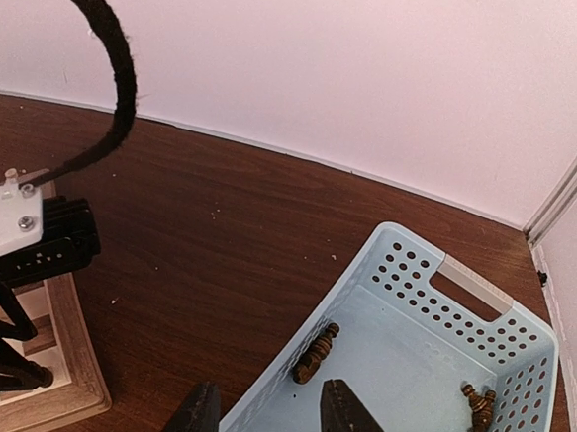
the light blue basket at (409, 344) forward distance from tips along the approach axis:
15.0 cm
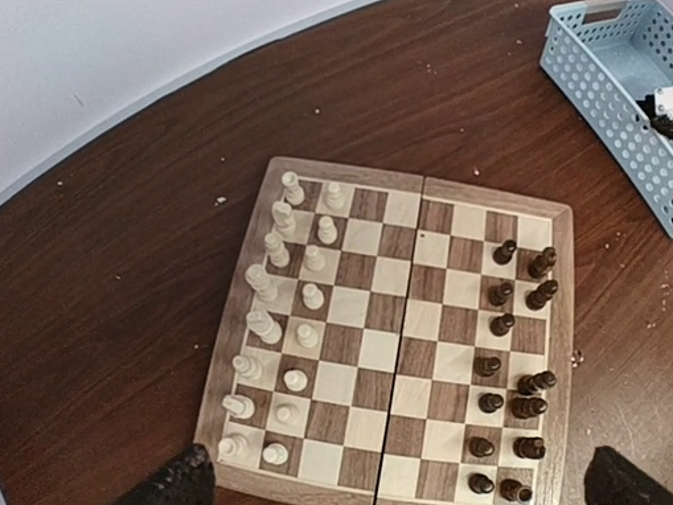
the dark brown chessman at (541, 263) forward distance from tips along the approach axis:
24.6 cm
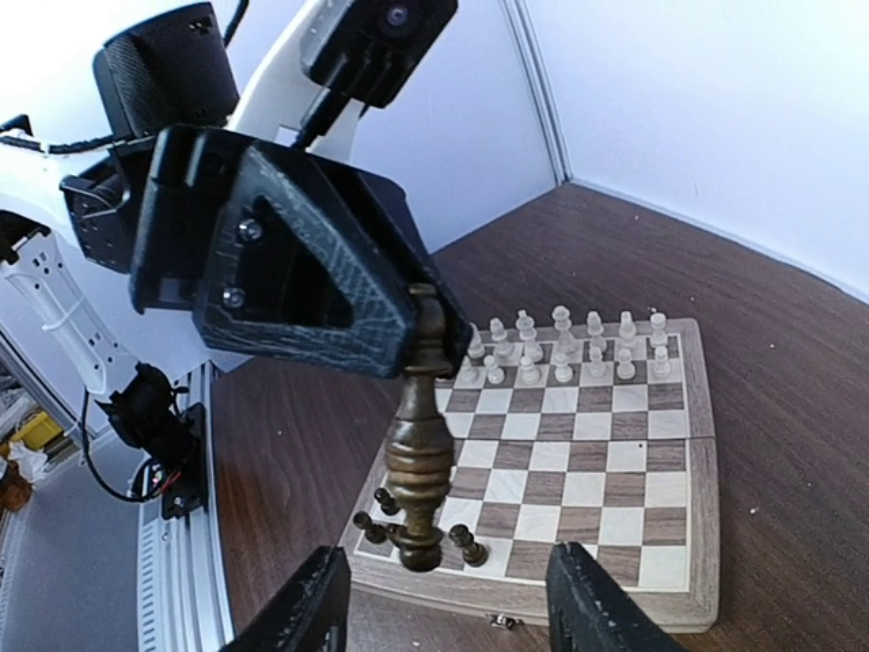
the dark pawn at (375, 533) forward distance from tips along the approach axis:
17.4 cm
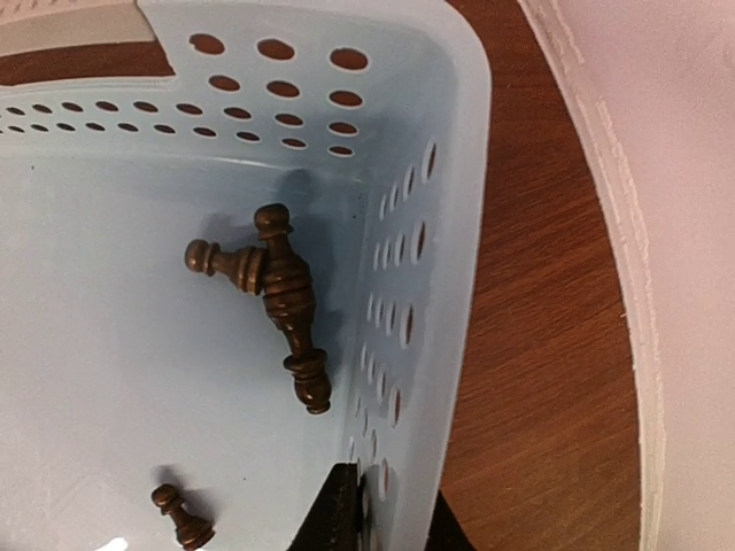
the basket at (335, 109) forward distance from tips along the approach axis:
4.1 cm
